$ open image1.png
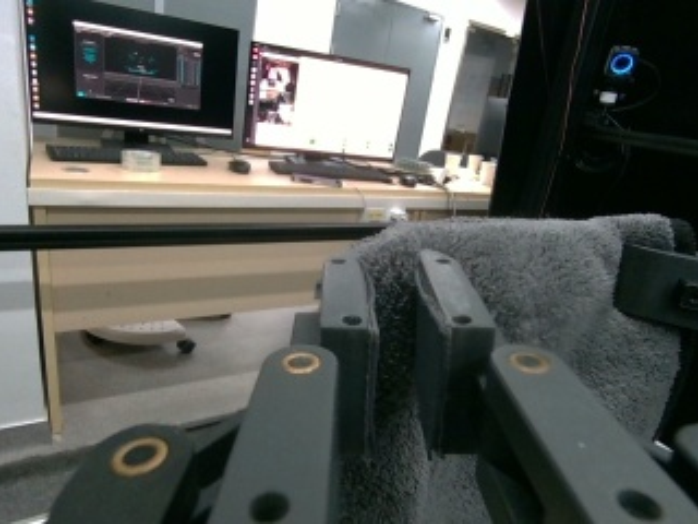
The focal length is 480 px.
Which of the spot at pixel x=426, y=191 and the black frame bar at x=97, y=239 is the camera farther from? The spot at pixel x=426, y=191 is the more distant one.
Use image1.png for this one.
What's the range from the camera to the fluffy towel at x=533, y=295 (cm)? 15.0 cm.
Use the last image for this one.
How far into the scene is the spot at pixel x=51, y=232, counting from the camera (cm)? The spot at pixel x=51, y=232 sits about 85.0 cm away.
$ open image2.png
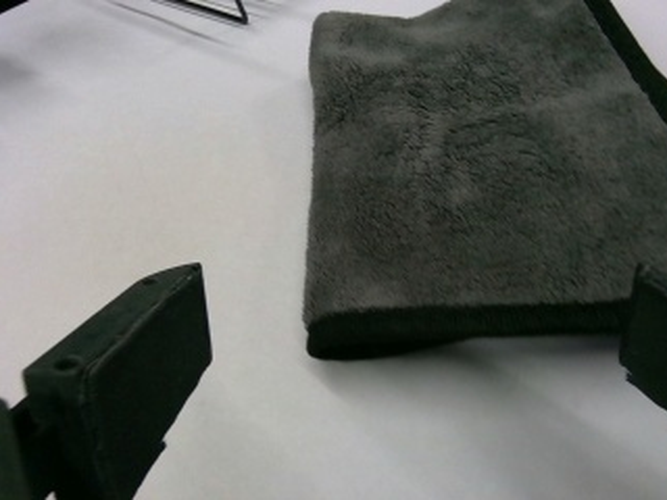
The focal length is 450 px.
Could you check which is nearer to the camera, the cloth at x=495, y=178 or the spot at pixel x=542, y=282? The nearer one is the spot at pixel x=542, y=282.
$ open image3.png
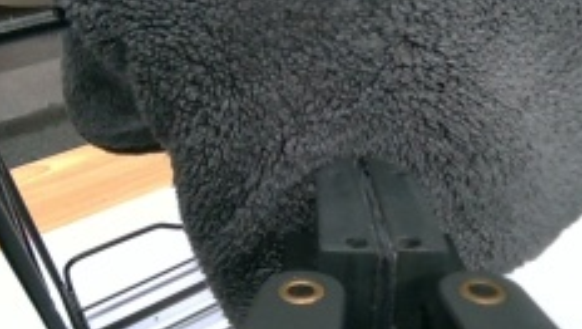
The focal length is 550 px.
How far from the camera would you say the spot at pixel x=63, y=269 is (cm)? About 35.8 cm.
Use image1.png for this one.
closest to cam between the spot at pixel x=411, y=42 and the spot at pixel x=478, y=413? The spot at pixel x=478, y=413 sits closer.
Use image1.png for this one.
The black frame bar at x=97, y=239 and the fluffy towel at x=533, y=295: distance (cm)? Around 92.1 cm.
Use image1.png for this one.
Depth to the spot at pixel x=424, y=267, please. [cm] The spot at pixel x=424, y=267 sits about 9.7 cm away.
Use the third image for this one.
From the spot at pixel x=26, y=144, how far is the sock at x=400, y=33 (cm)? It's about 138.9 cm.
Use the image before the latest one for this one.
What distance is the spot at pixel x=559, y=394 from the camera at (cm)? It's 13.1 cm away.
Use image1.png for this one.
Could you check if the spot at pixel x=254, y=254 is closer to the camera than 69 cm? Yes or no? no
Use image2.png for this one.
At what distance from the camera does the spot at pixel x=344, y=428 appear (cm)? 14.4 cm.
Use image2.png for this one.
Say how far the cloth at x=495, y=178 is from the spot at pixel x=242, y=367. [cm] roughly 11.5 cm
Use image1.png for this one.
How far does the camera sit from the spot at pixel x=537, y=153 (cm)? 146.4 cm or so.
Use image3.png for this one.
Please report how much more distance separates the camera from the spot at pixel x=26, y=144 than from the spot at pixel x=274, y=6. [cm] Around 122.6 cm, I think.
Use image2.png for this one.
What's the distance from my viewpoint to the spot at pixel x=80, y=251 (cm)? About 23.2 cm from the camera.
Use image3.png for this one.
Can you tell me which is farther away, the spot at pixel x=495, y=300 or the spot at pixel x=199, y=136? The spot at pixel x=199, y=136, by depth.
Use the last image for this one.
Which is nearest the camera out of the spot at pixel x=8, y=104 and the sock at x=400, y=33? The sock at x=400, y=33 is closer.
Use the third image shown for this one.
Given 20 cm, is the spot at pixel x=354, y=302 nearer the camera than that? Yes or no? yes
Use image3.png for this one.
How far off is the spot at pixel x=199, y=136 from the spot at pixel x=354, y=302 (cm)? About 4.9 cm.
